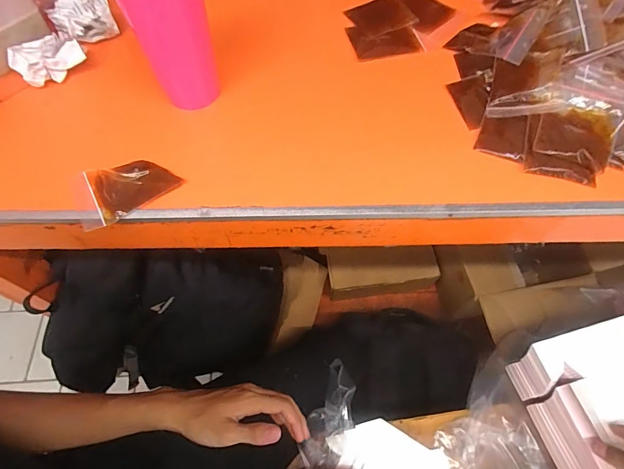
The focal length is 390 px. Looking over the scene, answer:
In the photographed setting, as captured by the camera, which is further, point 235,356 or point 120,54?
point 235,356

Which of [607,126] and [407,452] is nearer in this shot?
[607,126]

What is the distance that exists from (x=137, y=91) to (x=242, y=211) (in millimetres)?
238

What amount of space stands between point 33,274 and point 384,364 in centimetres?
60.0

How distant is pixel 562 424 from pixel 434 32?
54.4 centimetres

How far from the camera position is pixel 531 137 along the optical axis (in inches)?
15.65

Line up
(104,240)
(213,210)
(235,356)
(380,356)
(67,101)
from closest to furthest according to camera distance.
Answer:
(213,210)
(104,240)
(67,101)
(380,356)
(235,356)

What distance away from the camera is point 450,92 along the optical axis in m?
0.438

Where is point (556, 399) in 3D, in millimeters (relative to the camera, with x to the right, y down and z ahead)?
(335, 225, 536)

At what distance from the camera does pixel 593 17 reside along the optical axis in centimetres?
42.8

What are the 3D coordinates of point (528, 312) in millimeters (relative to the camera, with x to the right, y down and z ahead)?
(429, 153, 777)

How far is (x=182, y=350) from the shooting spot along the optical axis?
2.530 feet

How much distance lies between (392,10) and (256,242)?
0.347 metres

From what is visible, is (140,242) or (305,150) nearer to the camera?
(140,242)

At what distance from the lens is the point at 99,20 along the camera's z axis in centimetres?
46.7

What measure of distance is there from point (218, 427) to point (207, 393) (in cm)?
4.5

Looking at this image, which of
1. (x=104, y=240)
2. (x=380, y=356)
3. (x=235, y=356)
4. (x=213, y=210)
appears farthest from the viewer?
(x=235, y=356)

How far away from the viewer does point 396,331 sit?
0.751 meters

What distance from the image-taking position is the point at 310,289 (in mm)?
943

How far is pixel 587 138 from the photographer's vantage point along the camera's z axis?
38.3 centimetres

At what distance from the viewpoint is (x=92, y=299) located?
610mm

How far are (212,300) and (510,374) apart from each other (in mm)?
513

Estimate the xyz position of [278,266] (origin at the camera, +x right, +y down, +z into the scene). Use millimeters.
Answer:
(-76, 73, 906)
